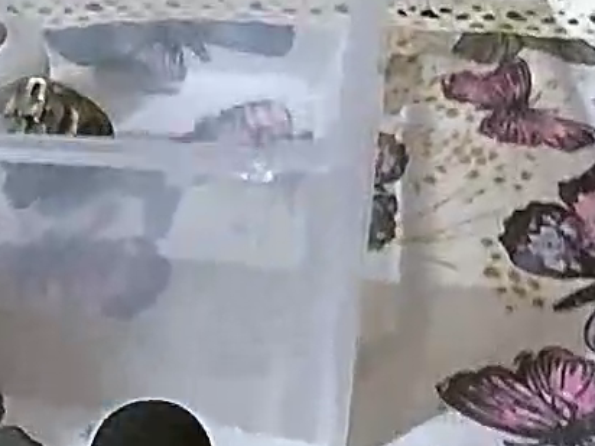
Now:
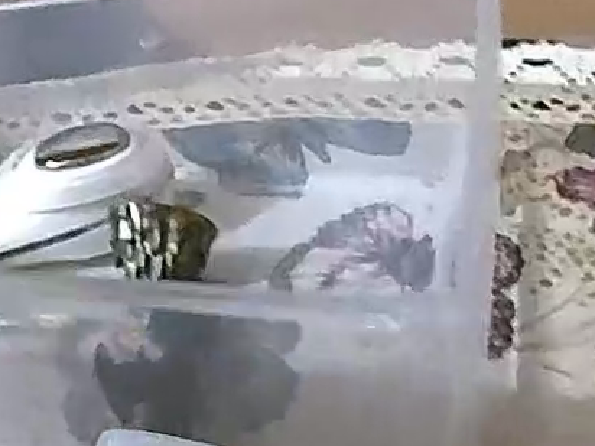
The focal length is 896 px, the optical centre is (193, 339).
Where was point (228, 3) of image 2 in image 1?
out of view
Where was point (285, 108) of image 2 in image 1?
[166, 10]
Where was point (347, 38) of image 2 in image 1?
out of view
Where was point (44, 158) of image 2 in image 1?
out of view
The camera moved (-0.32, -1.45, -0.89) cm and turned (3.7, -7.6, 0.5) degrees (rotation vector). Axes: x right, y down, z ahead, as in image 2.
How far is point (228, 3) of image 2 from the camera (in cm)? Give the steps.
Match in image 1: out of view, so can't triangulate
Estimated depth ≈ 28.4 cm
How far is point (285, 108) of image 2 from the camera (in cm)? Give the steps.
Match in image 1: (166, 10)
Lens distortion: too large to triangulate
Estimated depth ≈ 34.3 cm
